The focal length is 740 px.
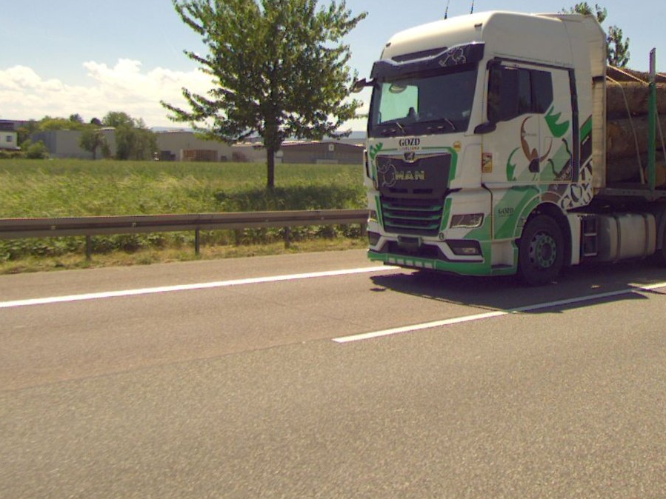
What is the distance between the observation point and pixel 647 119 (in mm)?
11895

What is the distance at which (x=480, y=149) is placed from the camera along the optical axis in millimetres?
9497

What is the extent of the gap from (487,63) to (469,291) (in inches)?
116

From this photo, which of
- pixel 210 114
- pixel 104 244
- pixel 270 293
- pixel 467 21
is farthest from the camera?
pixel 210 114

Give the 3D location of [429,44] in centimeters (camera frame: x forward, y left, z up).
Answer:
(1056, -142, 290)

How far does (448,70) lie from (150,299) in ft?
16.2

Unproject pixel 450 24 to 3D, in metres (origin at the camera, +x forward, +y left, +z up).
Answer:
(10.40, -1.71, 3.15)

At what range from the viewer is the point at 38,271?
11643 millimetres

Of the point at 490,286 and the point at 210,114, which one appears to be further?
the point at 210,114

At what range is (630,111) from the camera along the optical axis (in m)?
12.8

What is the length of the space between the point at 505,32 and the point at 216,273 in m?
5.43

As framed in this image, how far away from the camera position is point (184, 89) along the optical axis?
1927 centimetres

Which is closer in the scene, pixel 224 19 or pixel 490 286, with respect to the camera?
pixel 490 286

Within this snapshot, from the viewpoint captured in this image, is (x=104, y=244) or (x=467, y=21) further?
(x=104, y=244)

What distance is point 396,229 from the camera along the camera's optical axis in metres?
11.1

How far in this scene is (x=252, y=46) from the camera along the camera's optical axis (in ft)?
64.8

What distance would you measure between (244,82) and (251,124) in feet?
3.85

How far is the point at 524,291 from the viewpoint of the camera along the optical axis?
9.54 meters

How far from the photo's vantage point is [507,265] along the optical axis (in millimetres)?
9612

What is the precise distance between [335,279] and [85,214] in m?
7.08

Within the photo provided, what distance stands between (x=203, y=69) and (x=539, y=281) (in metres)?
14.0

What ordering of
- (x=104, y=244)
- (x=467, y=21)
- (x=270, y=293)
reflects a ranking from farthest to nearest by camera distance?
(x=104, y=244) → (x=467, y=21) → (x=270, y=293)

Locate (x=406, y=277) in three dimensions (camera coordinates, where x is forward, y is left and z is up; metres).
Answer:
(10.84, -1.09, -0.39)
